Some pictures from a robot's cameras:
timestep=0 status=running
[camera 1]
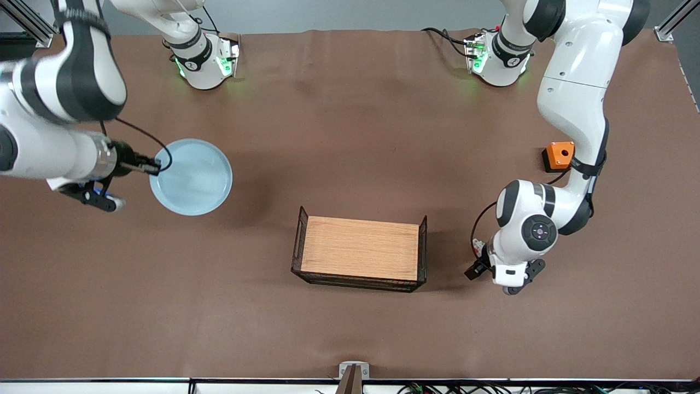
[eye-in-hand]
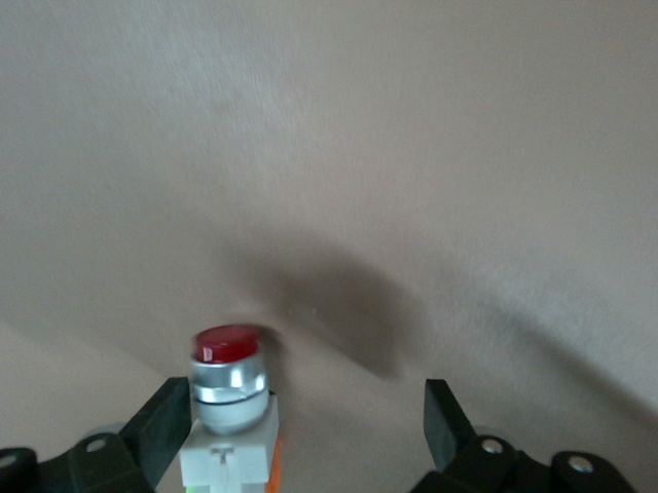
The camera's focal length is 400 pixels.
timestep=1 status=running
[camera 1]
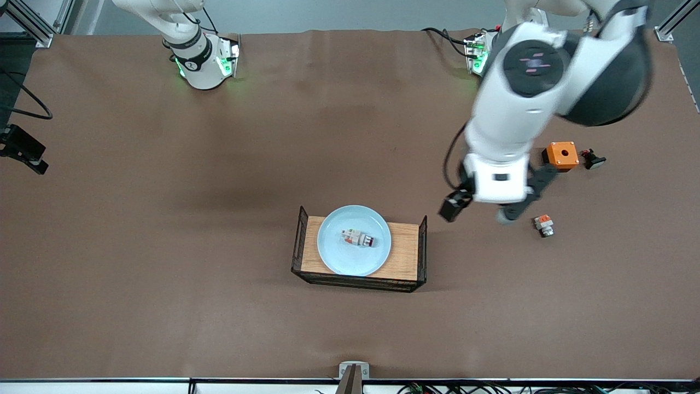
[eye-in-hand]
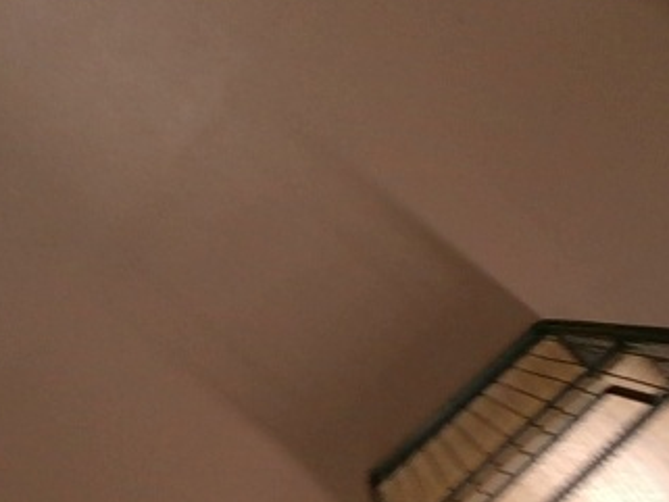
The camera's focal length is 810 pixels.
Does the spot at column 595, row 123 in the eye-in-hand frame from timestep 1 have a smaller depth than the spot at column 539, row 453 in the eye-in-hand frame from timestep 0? No
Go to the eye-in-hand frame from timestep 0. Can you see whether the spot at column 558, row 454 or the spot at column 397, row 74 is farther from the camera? spot at column 397, row 74
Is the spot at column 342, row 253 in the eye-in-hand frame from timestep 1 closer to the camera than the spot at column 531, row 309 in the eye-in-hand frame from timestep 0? No
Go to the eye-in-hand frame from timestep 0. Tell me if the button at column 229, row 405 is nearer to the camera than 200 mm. Yes
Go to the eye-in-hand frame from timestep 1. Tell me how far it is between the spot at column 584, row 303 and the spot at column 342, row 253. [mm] 163
